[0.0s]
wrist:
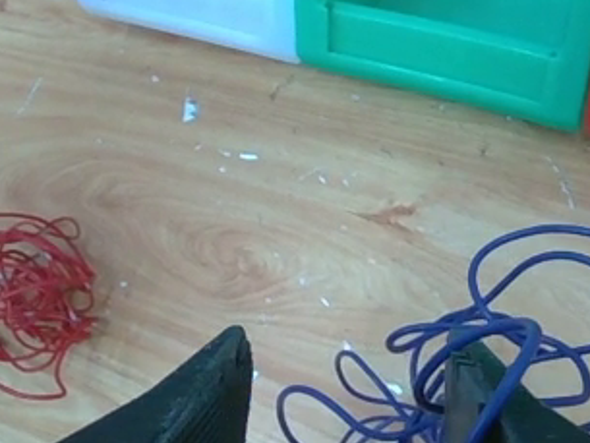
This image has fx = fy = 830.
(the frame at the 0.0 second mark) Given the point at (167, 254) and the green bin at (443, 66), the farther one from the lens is the point at (167, 254).
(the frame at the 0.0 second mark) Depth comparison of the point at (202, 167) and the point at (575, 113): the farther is the point at (202, 167).
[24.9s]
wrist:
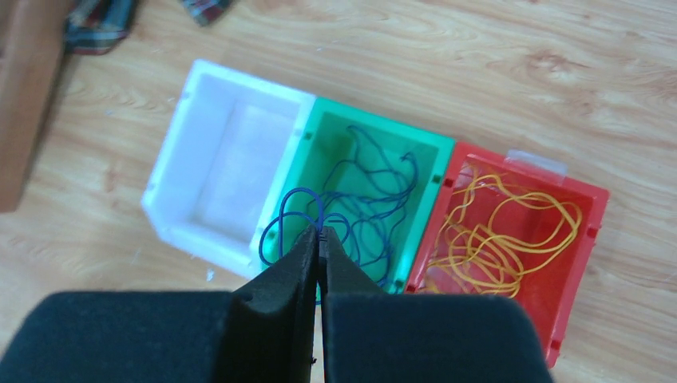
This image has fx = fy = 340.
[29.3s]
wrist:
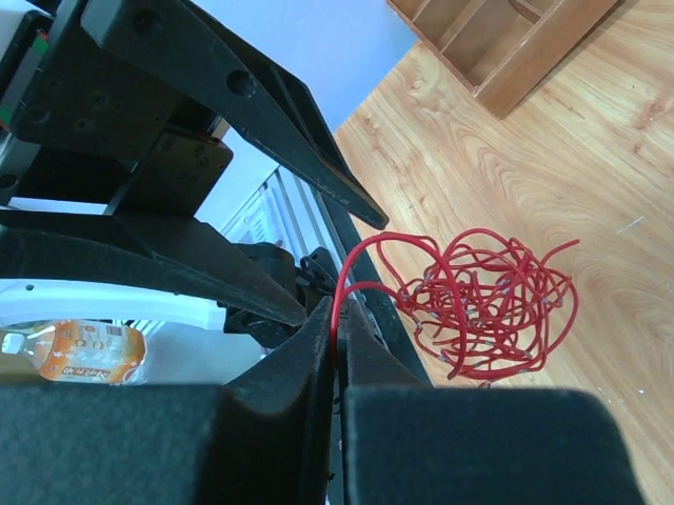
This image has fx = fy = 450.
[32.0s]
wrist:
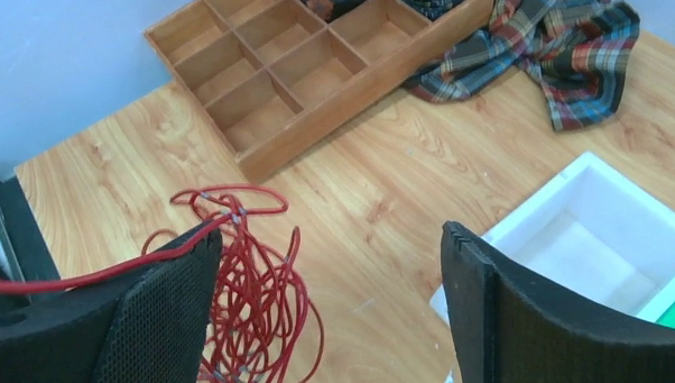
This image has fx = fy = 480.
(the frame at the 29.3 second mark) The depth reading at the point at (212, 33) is 134mm.
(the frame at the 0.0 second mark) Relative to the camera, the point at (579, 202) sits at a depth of 316mm.
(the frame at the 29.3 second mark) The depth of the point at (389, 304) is 493mm.
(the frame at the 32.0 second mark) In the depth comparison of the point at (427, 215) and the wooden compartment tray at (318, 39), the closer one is the point at (427, 215).
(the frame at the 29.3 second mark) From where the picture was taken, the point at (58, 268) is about 157mm away.
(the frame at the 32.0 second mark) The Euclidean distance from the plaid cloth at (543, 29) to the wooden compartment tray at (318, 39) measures 269mm.
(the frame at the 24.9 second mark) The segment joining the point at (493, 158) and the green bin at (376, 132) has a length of 97mm.
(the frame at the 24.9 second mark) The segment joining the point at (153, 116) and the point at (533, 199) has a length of 420mm.
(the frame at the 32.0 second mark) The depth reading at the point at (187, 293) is 113mm.
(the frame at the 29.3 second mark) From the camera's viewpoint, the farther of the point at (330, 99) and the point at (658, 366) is the point at (330, 99).
